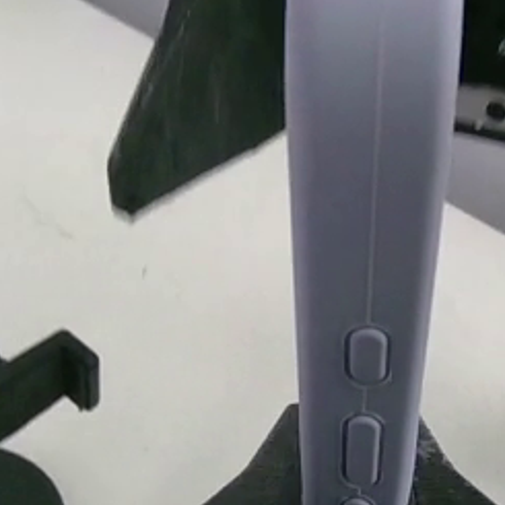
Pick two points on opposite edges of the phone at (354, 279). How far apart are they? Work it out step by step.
True size ≈ 1.3 cm
Edges: (293, 277), (433, 283)
Apparent size = √((433 - 293)² + (283 - 277)²) = 140 px
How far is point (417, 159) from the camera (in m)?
0.06
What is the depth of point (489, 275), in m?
0.79
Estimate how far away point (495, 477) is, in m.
0.64
